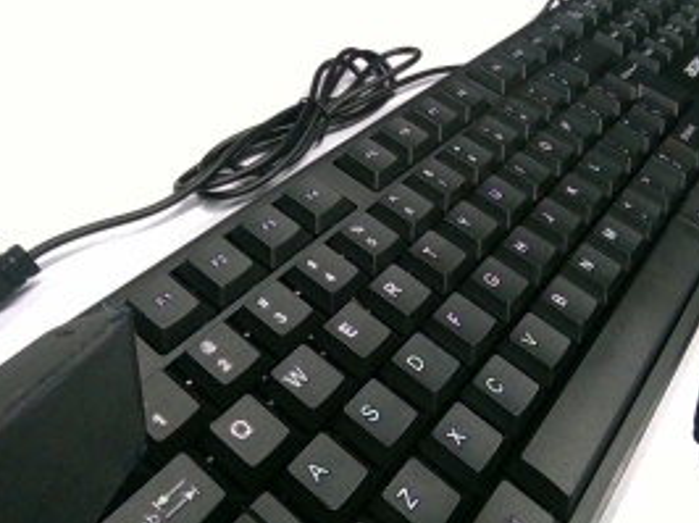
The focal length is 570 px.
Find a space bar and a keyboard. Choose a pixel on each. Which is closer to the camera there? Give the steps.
Space bar: pixel (555, 466), depth ~ 13.4 cm
Keyboard: pixel (416, 332), depth ~ 15.6 cm
Depths: 13.4 < 15.6
Closer to the camera: space bar
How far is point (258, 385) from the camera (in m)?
0.14
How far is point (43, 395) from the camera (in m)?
0.07
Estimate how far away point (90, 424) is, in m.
0.07
